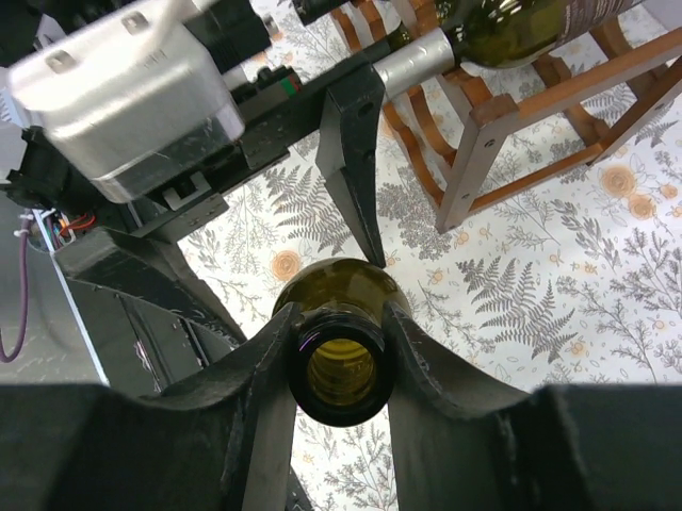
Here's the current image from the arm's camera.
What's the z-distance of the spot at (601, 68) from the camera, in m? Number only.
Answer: 0.28
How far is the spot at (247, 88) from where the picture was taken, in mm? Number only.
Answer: 165
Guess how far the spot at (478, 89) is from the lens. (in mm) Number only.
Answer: 277
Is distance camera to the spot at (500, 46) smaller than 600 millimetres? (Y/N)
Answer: Y
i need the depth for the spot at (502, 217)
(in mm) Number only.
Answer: 521
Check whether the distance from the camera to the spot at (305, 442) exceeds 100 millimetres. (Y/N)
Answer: N
